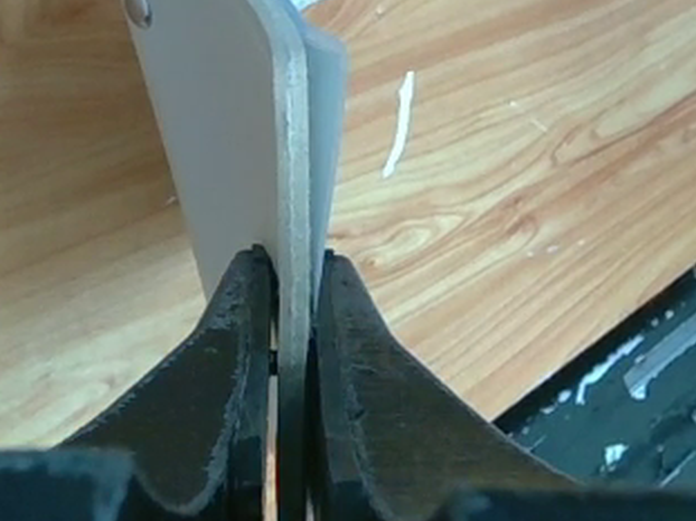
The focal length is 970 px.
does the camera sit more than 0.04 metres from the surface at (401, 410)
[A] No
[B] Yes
[B]
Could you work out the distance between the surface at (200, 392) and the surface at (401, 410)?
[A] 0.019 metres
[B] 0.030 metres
[A]
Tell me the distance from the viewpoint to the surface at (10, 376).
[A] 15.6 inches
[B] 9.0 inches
[B]
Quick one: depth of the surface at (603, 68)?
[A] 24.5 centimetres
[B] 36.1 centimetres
[B]
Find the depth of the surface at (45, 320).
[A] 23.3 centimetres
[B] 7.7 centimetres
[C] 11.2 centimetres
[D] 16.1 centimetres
[A]
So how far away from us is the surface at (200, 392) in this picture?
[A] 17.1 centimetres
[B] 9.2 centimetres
[B]
